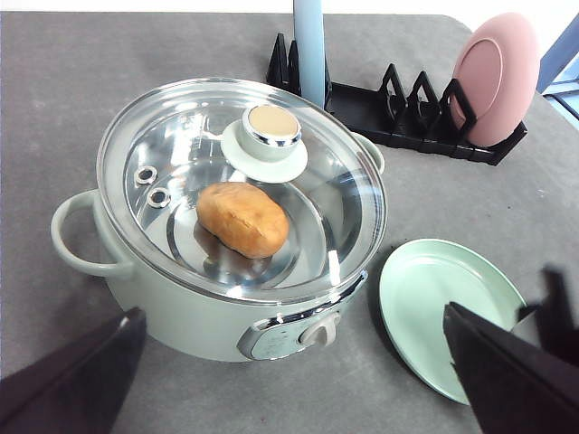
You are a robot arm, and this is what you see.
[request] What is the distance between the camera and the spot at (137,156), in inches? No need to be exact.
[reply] 14 inches
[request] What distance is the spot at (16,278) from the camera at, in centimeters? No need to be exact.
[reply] 38 centimeters
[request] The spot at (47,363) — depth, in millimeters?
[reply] 78 millimeters
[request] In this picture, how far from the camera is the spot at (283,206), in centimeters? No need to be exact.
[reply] 47 centimeters
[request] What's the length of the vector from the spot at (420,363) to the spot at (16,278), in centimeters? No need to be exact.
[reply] 41 centimeters
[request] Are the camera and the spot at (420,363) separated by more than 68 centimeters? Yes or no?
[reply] no
